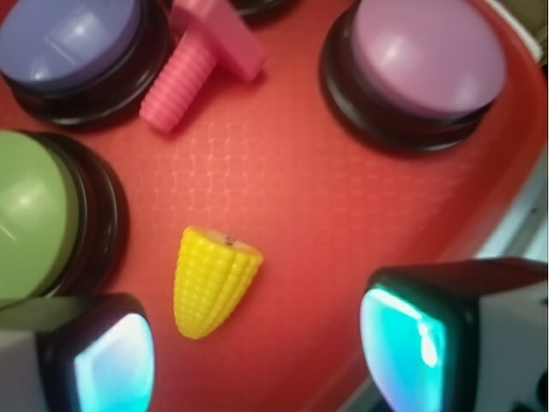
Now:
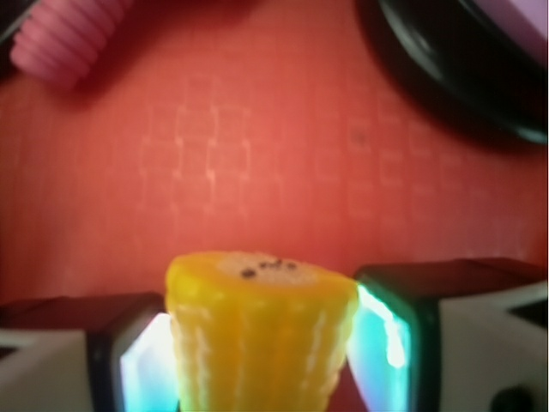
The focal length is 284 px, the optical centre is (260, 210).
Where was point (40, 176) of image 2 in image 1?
[153, 177]
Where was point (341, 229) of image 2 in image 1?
[313, 201]
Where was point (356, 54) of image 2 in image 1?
[319, 108]
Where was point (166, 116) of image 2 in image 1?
[220, 145]
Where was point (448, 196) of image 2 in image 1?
[370, 182]
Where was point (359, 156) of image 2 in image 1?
[321, 163]
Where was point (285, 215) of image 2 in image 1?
[283, 194]
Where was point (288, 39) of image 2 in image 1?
[282, 101]
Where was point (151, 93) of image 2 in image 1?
[211, 132]
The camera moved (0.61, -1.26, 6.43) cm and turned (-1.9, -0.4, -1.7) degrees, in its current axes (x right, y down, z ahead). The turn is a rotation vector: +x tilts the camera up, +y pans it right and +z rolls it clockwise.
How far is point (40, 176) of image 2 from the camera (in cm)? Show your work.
Same point in image 1: (153, 177)
Lens distortion: too large to triangulate
Depth: about 6.8 cm
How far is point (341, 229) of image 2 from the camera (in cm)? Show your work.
Same point in image 1: (313, 201)
Lens distortion: small
Without the rotation = (313, 201) rotated by (1.9, 0.4, 1.7) degrees = (316, 193)
Shift in y = 193 - 229 = -36 px
Pixels from centre = 193 - 210 = -17 px
Depth = (focal length * move down - pixels from centre * move ahead) / shift = (284 * (-1.26) - (-17) * 6.43) / (-36) = (-357.84 - (-109.31)) / (-36) = -248.53 / (-36) = 6.9 cm
